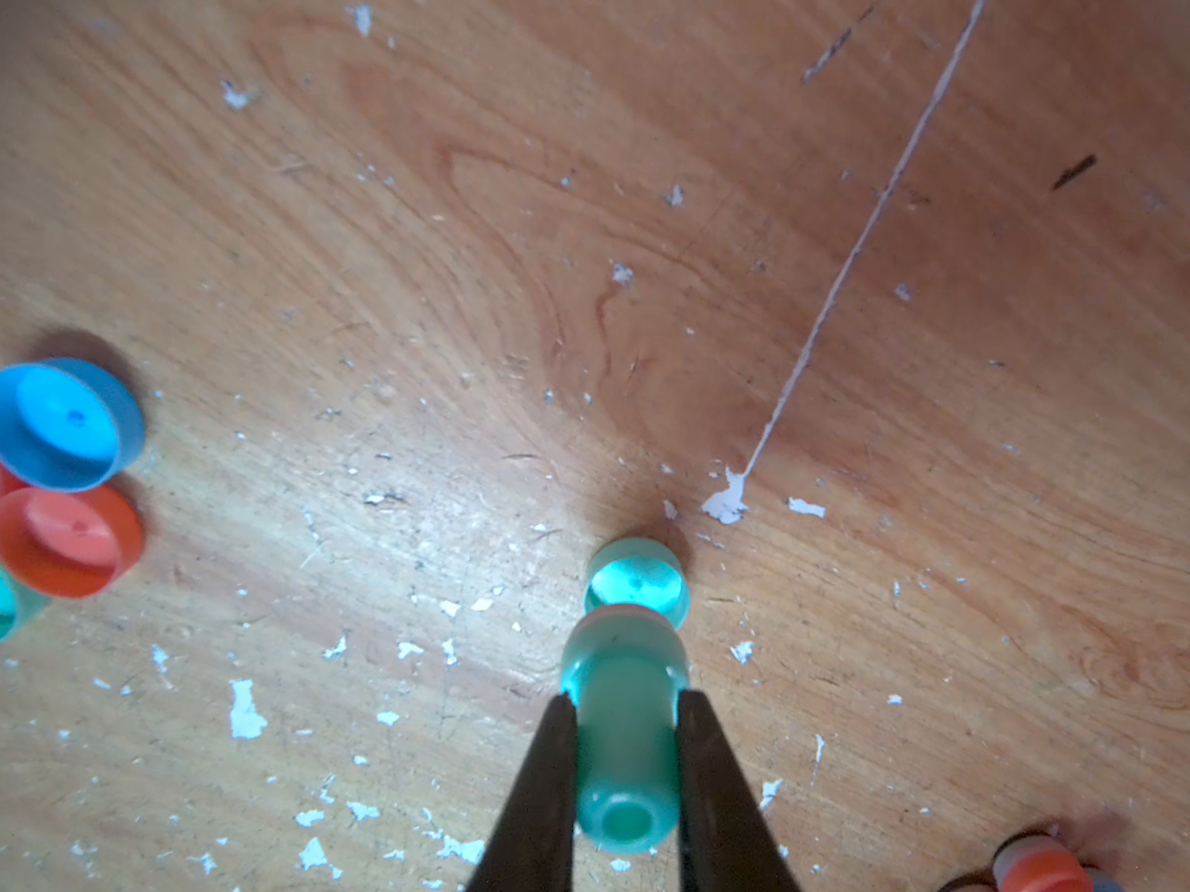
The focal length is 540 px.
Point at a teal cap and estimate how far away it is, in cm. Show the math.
Position in the image: (632, 571)
Edges: (588, 569), (688, 589)
Size in the image = √((688 - 588)² + (589 - 569)²) = 102 px
Physical size ≈ 2.5 cm
Distance from the camera = focal length × physical size / size in the image = 540 × 2.5 / 102 = 13.2 cm
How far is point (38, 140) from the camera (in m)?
0.102
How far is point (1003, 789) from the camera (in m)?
0.173
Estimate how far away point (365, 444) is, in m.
0.125
